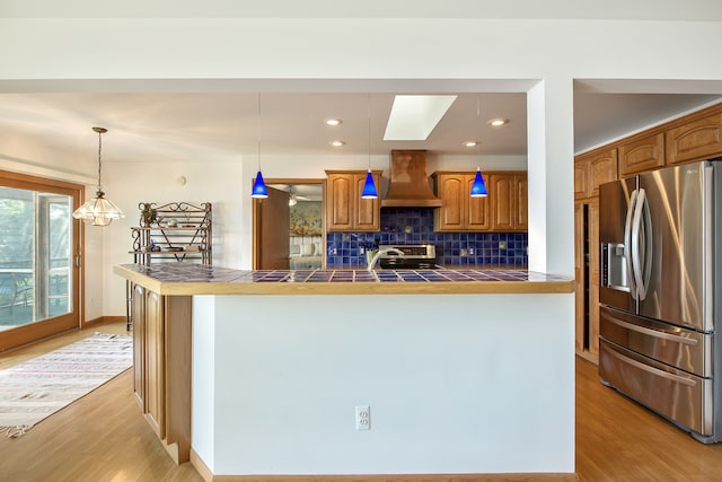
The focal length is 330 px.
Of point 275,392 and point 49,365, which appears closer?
point 275,392

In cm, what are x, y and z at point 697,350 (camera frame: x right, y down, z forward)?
(212, 69, 209)

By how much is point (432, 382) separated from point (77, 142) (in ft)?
15.2

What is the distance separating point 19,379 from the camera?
2.90m

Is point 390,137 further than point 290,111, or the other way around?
point 390,137

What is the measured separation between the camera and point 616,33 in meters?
1.75

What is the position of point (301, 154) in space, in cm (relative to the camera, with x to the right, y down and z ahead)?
(-76, -112, 427)

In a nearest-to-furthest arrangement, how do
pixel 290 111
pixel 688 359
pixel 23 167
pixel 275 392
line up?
pixel 275 392
pixel 688 359
pixel 290 111
pixel 23 167

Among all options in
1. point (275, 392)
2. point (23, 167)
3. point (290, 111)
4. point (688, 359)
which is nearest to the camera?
point (275, 392)

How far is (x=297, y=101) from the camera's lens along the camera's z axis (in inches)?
104

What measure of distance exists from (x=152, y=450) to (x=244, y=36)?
7.85 ft

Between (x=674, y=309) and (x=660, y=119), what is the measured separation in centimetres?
167

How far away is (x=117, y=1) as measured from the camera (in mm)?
1616

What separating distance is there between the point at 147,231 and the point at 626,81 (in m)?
5.29

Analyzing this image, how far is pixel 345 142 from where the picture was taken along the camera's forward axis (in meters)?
3.78

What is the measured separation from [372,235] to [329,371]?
288 cm

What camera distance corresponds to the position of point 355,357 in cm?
168

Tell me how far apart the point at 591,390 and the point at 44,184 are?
6243 mm

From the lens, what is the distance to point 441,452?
66.0 inches

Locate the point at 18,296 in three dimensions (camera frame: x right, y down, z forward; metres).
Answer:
(-3.93, 0.63, 3.81)

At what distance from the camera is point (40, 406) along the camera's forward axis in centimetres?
246

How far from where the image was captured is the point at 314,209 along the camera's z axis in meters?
5.86

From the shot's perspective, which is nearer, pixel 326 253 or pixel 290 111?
pixel 290 111
